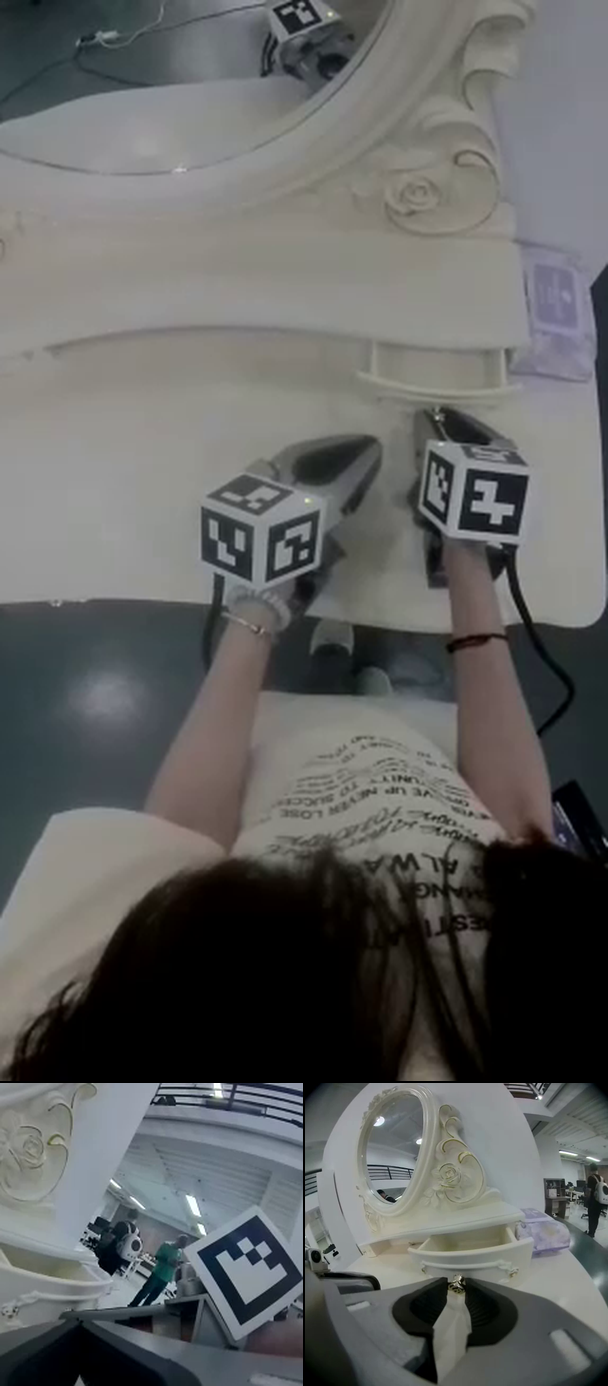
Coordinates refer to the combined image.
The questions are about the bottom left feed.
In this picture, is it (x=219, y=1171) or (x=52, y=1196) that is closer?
(x=52, y=1196)

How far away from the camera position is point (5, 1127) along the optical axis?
0.19 meters

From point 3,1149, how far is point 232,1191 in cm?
403.0

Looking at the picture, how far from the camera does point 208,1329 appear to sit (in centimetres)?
11.2

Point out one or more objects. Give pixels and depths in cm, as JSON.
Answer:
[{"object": "open drawer", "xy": [34, 1294], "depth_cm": 13.7}]

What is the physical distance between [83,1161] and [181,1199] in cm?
429.8

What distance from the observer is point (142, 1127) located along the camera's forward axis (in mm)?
2840

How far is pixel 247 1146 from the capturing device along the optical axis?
2.34m

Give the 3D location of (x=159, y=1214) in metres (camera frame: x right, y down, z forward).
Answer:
(0.226, -0.520, 5.243)

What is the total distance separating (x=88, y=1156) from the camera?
382 millimetres

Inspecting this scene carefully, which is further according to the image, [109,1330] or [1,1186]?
[1,1186]

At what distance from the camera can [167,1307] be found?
135mm

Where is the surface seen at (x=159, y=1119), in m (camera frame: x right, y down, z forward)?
(0.217, -1.737, 2.765)

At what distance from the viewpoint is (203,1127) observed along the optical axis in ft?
8.34

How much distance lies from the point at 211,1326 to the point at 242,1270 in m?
0.04

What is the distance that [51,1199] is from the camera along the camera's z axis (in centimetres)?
32.0

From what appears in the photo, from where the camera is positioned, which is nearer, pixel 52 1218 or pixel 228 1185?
pixel 52 1218

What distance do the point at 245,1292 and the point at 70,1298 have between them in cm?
15.2
